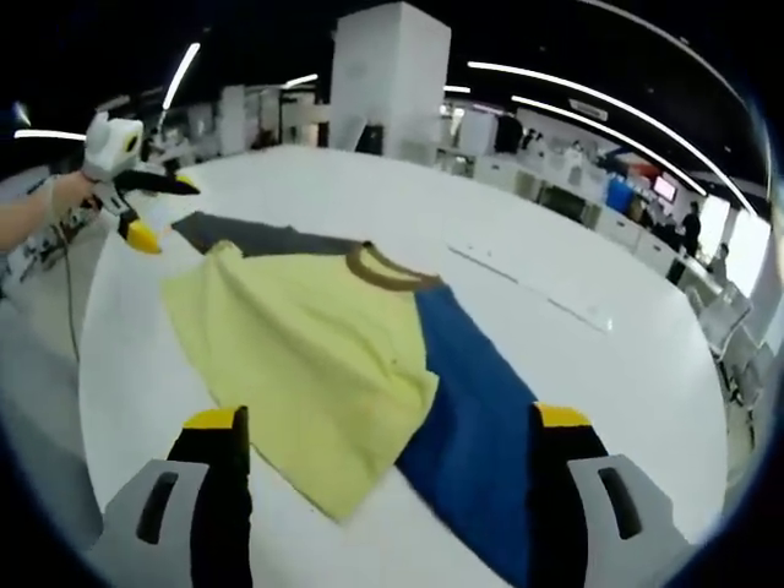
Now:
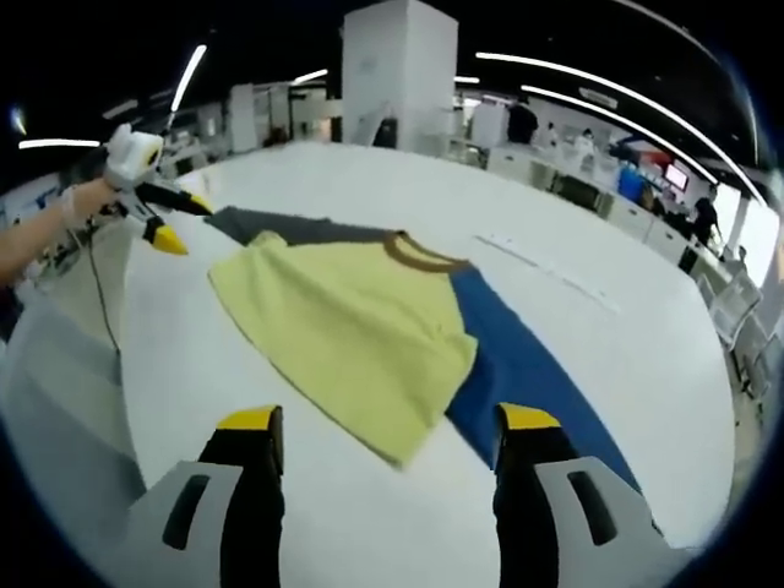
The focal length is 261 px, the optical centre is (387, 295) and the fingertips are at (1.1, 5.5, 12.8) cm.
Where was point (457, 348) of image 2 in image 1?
[414, 384]
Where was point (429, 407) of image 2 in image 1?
[376, 455]
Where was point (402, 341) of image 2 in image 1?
[352, 373]
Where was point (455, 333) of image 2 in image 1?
[413, 366]
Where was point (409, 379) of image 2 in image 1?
[357, 419]
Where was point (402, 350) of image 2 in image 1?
[351, 384]
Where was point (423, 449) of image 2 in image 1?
[367, 504]
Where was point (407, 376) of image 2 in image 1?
[354, 416]
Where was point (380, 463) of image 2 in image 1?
[318, 516]
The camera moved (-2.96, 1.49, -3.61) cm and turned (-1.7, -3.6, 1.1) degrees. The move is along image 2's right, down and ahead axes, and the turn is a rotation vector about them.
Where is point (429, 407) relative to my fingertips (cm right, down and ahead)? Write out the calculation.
In image 1: (376, 455)
Lens distortion: too large to triangulate
Depth by eye ≈ 19.4 cm
Right of the camera ≈ 3.4 cm
Down from the camera ≈ 9.0 cm
From the fingertips = (right, down, depth) - fingertips = (3.4, 9.0, 19.4) - (1.1, 5.5, 12.8) = (2.3, 3.5, 6.6) cm
Between the fingers? no
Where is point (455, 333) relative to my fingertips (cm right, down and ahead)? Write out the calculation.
In image 1: (413, 366)
Lens distortion: small
Corrected for the turn = (413, 366) rotated by (1.7, 3.6, -1.1) degrees = (431, 358)
Disparity in y = 358 - 333 = 25 px
Pixels from centre = 358 - 295 = 63 px
Depth = (focal length × move down - pixels from centre × move ahead) / disparity = (261 × 1.49 - 63 × (-3.61)) / 25 = (388.89 - (-227.43)) / 25 = 616.32 / 25 = 24.7 cm
Right of the camera ≈ 6.6 cm
Down from the camera ≈ 3.8 cm
From the fingertips = (right, down, depth) - fingertips = (6.6, 3.8, 24.7) - (1.1, 5.5, 12.8) = (5.5, -1.7, 11.9) cm
Between the fingers? no
